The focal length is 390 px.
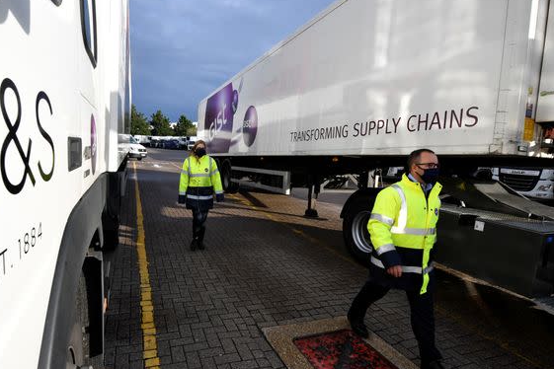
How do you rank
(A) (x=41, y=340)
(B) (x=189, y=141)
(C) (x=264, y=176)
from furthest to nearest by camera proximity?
1. (B) (x=189, y=141)
2. (C) (x=264, y=176)
3. (A) (x=41, y=340)

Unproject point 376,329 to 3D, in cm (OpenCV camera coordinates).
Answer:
(93, 138, 379)

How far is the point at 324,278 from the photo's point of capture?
5.06 m

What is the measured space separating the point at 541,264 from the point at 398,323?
131cm

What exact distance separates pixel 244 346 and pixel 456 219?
2566 millimetres

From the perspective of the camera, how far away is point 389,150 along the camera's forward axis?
15.8 ft

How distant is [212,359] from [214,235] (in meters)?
3.99

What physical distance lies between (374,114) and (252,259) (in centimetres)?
259

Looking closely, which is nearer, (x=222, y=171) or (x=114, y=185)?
(x=114, y=185)

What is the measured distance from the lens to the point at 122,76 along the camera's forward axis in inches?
202

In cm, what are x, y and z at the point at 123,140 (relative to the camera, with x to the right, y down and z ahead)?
(-251, -72, 618)

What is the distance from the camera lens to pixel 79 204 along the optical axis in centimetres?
171

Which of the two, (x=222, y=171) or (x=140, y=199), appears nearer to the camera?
(x=140, y=199)

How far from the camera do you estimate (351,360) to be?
3222mm

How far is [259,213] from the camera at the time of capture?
9495mm

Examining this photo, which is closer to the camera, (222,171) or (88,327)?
(88,327)

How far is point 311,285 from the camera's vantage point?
188 inches

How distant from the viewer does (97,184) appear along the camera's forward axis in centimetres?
246

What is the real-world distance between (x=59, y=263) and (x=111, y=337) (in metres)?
2.41

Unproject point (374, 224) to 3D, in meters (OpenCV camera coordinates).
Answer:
(0.72, 0.30, 3.01)

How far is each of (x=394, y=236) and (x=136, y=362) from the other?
223cm

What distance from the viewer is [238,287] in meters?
4.54

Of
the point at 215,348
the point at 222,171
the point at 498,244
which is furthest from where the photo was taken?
the point at 222,171
